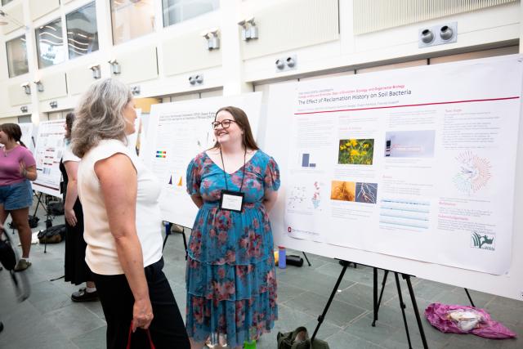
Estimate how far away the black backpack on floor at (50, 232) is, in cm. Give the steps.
Edge pixels: (37, 237), (65, 231)
True span ≈ 41.1 cm
Apparent span = sqrt((65 - 37)^2 + (237 - 231)^2) = 29 px
Focal length ≈ 350 px
Depth = focal length * true span / apparent span = 350 * 41.1 / 29 = 496.0 cm
